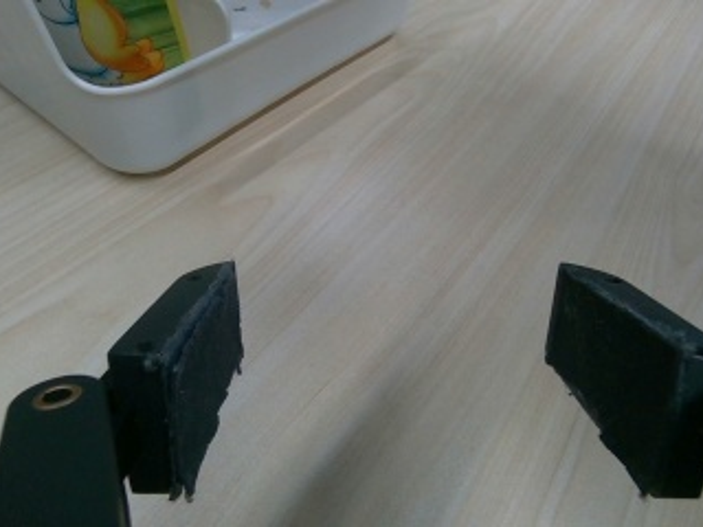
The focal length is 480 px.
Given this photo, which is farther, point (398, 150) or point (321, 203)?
point (398, 150)

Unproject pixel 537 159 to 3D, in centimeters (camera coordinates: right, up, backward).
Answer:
(10.0, 5.6, -25.5)

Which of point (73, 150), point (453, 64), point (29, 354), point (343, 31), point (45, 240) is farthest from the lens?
point (453, 64)

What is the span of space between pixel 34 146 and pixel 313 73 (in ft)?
0.454

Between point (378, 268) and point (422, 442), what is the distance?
0.235 feet

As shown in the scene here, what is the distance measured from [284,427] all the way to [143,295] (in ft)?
0.240

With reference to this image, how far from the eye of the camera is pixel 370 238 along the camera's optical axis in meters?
0.209

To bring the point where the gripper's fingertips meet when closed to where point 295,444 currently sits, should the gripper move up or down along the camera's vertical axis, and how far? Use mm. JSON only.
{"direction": "down", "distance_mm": 51}

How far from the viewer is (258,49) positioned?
0.204m

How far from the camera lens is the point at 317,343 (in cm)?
17.7

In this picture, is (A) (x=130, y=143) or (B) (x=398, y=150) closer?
(A) (x=130, y=143)

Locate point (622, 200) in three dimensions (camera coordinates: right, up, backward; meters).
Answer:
(0.140, 0.032, -0.245)

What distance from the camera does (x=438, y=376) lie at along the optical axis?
0.574 feet

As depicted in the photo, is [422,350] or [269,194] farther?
[269,194]

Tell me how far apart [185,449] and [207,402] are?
0.011 meters

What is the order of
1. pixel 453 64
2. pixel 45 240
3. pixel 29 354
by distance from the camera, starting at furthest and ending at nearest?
pixel 453 64 → pixel 45 240 → pixel 29 354

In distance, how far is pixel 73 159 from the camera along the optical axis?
213 millimetres

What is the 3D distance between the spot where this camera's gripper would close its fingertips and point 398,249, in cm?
9.5

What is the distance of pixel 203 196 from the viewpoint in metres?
0.210

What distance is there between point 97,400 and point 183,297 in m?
0.023

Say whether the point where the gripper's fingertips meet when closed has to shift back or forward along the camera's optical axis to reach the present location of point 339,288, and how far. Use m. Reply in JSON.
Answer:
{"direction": "forward", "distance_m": 0.078}

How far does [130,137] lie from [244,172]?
5.1cm

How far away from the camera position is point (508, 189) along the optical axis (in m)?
0.238

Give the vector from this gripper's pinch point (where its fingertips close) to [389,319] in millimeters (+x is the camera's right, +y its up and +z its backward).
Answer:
(5, -14, -73)

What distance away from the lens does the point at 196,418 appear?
0.248ft

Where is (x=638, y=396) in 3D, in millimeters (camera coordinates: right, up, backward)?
(45, -21, -75)

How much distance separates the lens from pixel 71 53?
178mm
